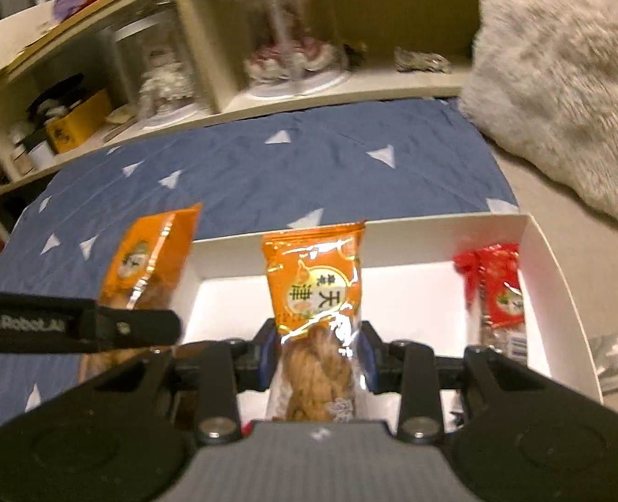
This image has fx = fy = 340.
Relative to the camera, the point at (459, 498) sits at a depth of 37 mm.
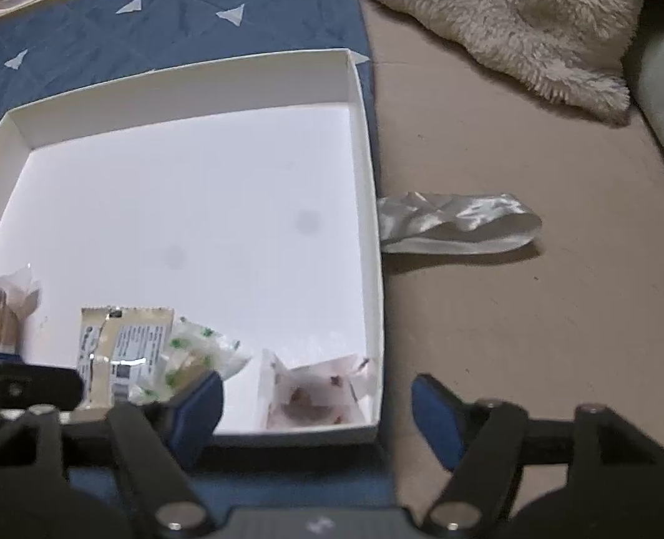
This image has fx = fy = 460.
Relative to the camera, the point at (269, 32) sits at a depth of 415 mm.
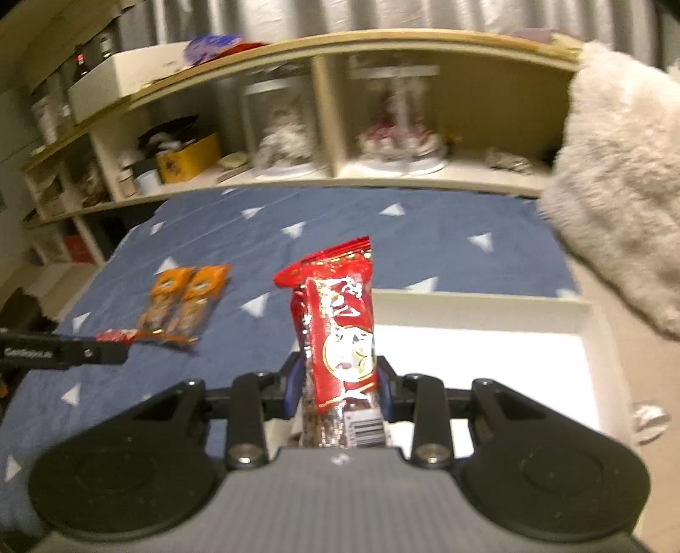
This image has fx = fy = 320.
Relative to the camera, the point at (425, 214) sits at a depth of 490 mm.
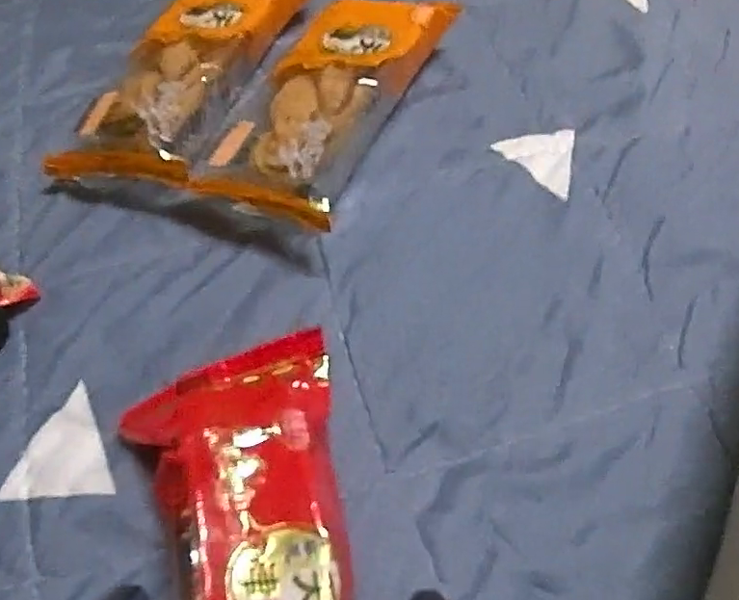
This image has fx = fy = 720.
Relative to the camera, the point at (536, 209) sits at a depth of 251 mm.
